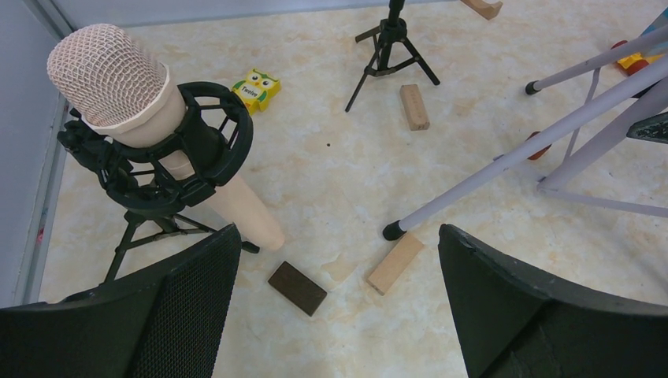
Operator: Looking through the camera, which side of the beige microphone at (x=109, y=78) does the silver leg at (x=430, y=208) sit on, left or right?
Robot: right
Operator: Placing cropped thumbnails of the small black tripod at (x=393, y=31) and the beige microphone at (x=109, y=78) side by side in their original left-to-right order, which would be at the left end, the small black tripod at (x=393, y=31) or the beige microphone at (x=109, y=78)?
Robot: the beige microphone
